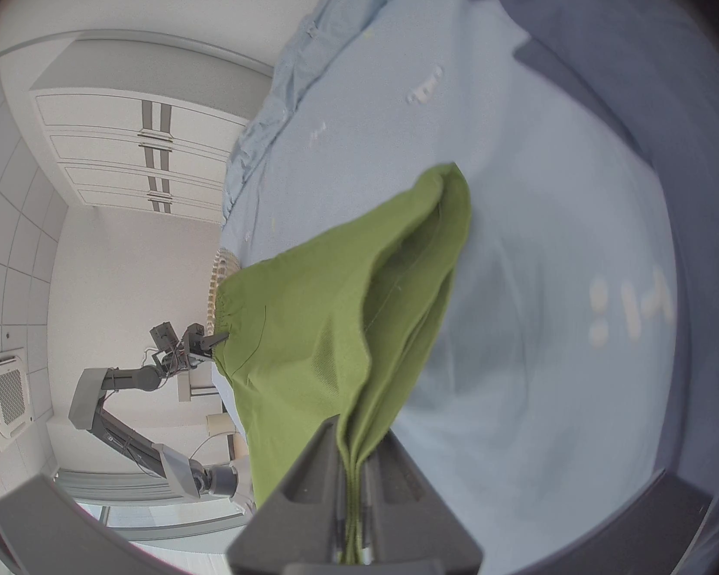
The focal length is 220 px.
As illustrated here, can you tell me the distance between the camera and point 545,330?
0.101 m

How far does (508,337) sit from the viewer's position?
116 mm

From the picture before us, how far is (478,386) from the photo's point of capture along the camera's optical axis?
12.4 cm

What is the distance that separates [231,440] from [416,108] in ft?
14.276

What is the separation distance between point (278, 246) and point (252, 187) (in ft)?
1.451

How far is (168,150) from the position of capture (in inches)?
42.46

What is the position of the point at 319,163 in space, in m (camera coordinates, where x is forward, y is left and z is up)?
(0.326, 0.061, 0.195)

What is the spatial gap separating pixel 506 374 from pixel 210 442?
4.256m

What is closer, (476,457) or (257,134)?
(476,457)

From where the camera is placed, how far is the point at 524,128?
11.4 cm

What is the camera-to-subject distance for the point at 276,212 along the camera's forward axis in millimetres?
450

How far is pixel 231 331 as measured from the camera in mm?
414

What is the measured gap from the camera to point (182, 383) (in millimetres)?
2504

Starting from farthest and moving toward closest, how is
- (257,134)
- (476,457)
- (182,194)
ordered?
(182,194) → (257,134) → (476,457)

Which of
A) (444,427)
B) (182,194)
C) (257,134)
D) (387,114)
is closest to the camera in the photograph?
(444,427)

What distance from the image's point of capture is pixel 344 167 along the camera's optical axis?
10.63 inches

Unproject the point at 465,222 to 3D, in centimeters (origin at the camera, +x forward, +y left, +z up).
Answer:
(13.0, -6.5, 4.0)

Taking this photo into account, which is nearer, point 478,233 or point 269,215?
point 478,233

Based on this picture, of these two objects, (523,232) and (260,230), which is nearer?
(523,232)

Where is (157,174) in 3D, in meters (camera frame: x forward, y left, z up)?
(1.268, 1.567, 0.923)

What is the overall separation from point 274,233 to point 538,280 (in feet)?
1.439

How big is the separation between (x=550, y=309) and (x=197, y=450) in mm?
4354
